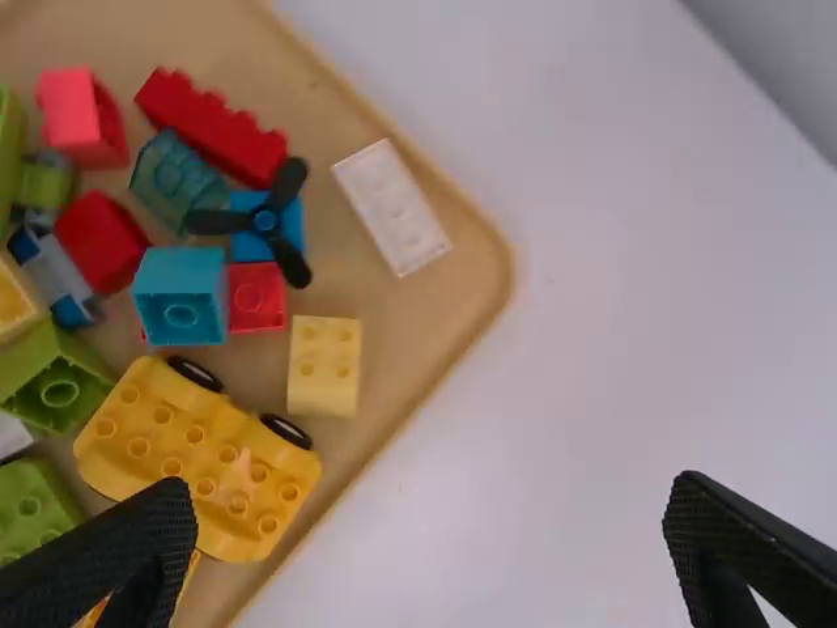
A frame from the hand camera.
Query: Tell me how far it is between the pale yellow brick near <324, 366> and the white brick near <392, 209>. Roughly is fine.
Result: ~3 in
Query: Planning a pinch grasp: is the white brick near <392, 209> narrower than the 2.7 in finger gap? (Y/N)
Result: Y
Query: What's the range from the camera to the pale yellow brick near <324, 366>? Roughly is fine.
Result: ~9 in
